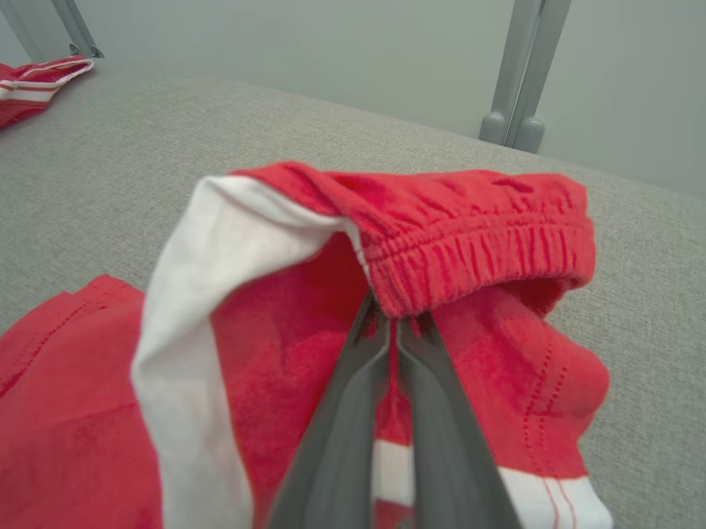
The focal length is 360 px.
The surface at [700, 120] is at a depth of 454 millimeters.
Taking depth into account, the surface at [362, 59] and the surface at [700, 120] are 518 millimeters apart.
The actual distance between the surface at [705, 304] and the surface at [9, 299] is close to 393 millimeters.
